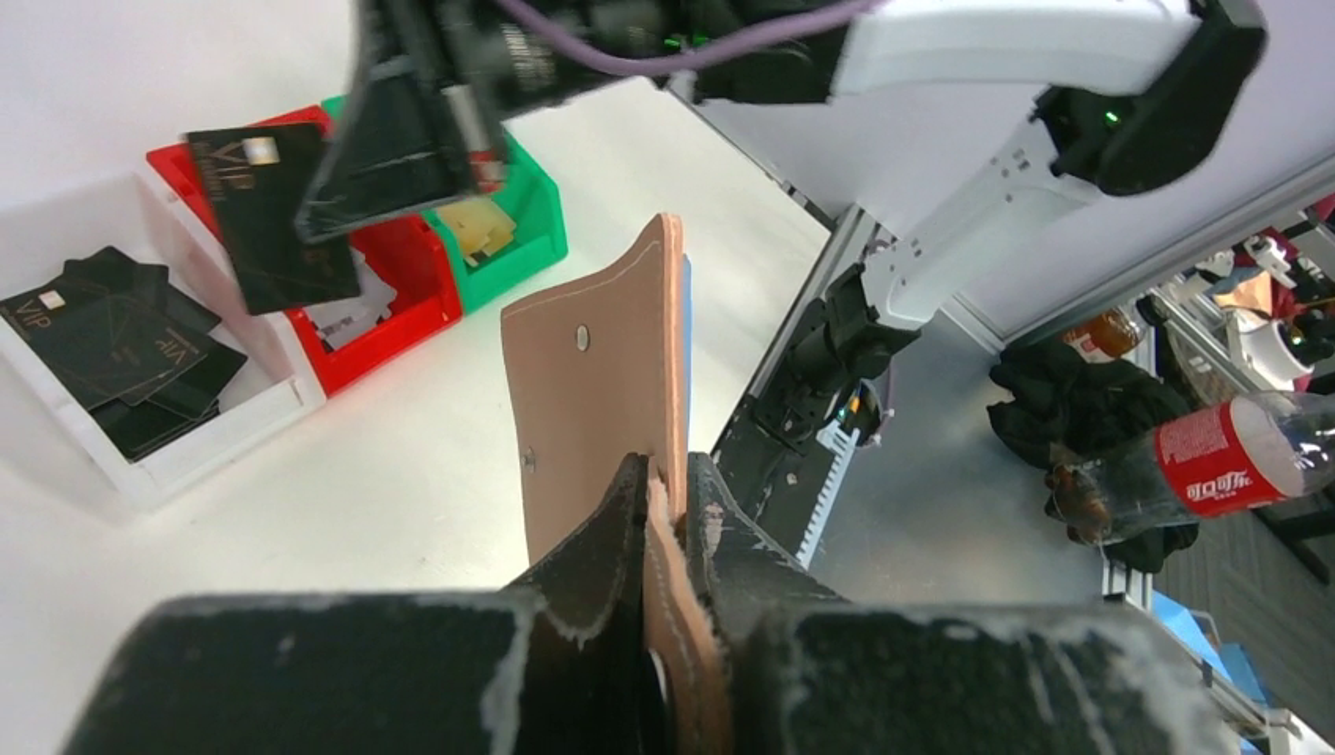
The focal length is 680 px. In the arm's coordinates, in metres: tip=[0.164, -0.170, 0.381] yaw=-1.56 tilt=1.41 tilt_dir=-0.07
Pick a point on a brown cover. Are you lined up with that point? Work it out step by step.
Brown cover: pixel (595, 394)
Going straight down, the gripper lands at: (429, 660)
Offset right in the image: about -0.013 m, ignoring height (the point only appears right of the landing spot because of the viewpoint)
Offset up in the image: about 0.022 m
Image right, in the arm's axes = (cos(yaw), sin(yaw)) = (cos(-1.56), sin(-1.56)) = (0.011, -1.000)
Image up, in the arm's axes = (-sin(yaw), cos(yaw)) = (1.000, 0.011)
Move = offset right * image right + offset up * image up = -0.013 * (0.011, -1.000) + 0.022 * (1.000, 0.011) = (0.022, 0.013) m
Goal = tip + move = (0.164, -0.170) + (0.022, 0.013) = (0.186, -0.157) m
Distance to move = sqrt(0.022^2 + 0.013^2) = 0.026 m
Lined up (within 0.02 m)? 0.026 >= 0.02, so no
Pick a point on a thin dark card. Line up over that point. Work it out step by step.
Thin dark card: pixel (257, 161)
Going straight down, the gripper lands at: (429, 660)
Offset right in the image: about -0.134 m
Offset up in the image: about 0.179 m
Image right, in the arm's axes = (cos(yaw), sin(yaw)) = (cos(-1.56), sin(-1.56)) = (0.011, -1.000)
Image up, in the arm's axes = (-sin(yaw), cos(yaw)) = (1.000, 0.011)
Move = offset right * image right + offset up * image up = -0.134 * (0.011, -1.000) + 0.179 * (1.000, 0.011) = (0.178, 0.136) m
Goal = tip + move = (0.164, -0.170) + (0.178, 0.136) = (0.342, -0.034) m
Distance to move = sqrt(0.178^2 + 0.136^2) = 0.224 m
Lined up to begin with (within 0.02 m)? 0.224 >= 0.02, so no
